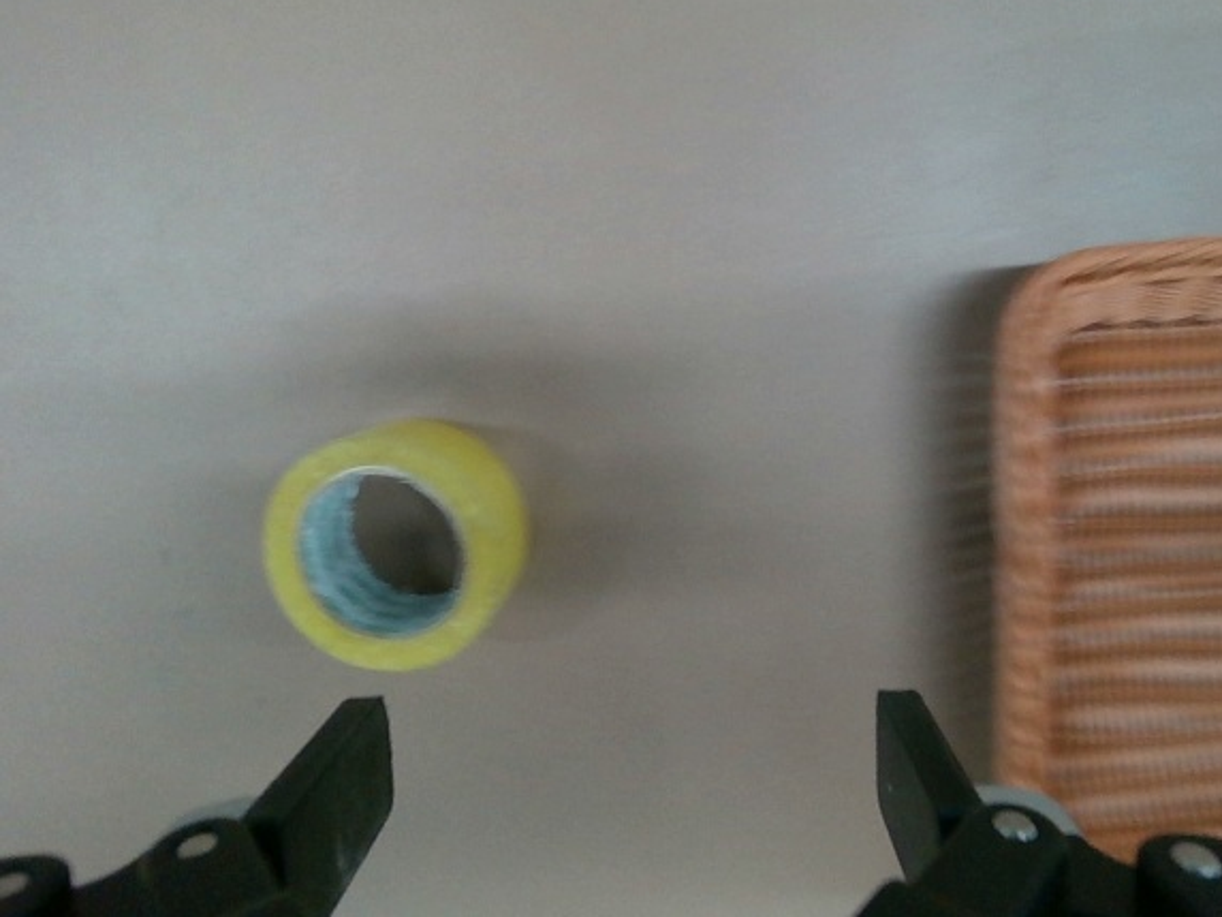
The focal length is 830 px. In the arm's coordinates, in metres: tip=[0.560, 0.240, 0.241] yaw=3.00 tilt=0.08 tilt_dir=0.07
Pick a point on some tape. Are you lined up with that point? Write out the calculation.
Tape: pixel (381, 627)
Going straight down, the gripper lands at: (701, 469)
Offset right in the image ≈ -0.139 m
Offset up in the image ≈ -0.062 m
Image right, in the arm's axes = (cos(yaw), sin(yaw)) = (cos(3.00), sin(3.00)) = (-0.990, 0.141)
Image up, in the arm's axes = (-sin(yaw), cos(yaw)) = (-0.141, -0.990)
Move = offset right × image right + offset up × image up = -0.139 × (-0.990, 0.141) + (-0.062) × (-0.141, -0.990) = (0.146, 0.042) m
Goal = tip + move = (0.560, 0.240) + (0.146, 0.042) = (0.706, 0.282) m
Distance to move = √(0.146² + 0.042²) = 0.152 m
Lined up (within 0.02 m)? 0.152 ≥ 0.02, so no
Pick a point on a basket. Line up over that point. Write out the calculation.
Basket: pixel (1180, 415)
Going straight down, the gripper lands at: (701, 469)
Offset right in the image ≈ 0.219 m
Offset up in the image ≈ 0.025 m
Image right, in the arm's axes = (cos(yaw), sin(yaw)) = (cos(3.00), sin(3.00)) = (-0.990, 0.141)
Image up, in the arm's axes = (-sin(yaw), cos(yaw)) = (-0.141, -0.990)
Move = offset right × image right + offset up × image up = 0.219 × (-0.990, 0.141) + 0.025 × (-0.141, -0.990) = (-0.220, 0.006) m
Goal = tip + move = (0.560, 0.240) + (-0.220, 0.006) = (0.340, 0.246) m
Distance to move = √((-0.220)² + 0.006²) = 0.220 m
Lined up before the move (within 0.02 m)? 0.220 ≥ 0.02, so no
